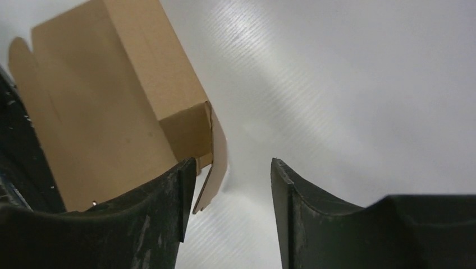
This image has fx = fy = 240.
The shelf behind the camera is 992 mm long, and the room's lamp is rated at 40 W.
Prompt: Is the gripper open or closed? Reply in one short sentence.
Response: The gripper is open.

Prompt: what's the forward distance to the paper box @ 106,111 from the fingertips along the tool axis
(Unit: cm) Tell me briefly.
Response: 11.6 cm from the fingertips.

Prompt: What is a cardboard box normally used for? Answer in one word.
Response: Packaging

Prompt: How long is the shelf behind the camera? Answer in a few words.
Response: 992 mm

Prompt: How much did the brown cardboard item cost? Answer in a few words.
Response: Can't tell from the photo.

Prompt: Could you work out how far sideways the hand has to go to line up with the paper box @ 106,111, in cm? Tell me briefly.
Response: Something like 15.1 cm to the left.

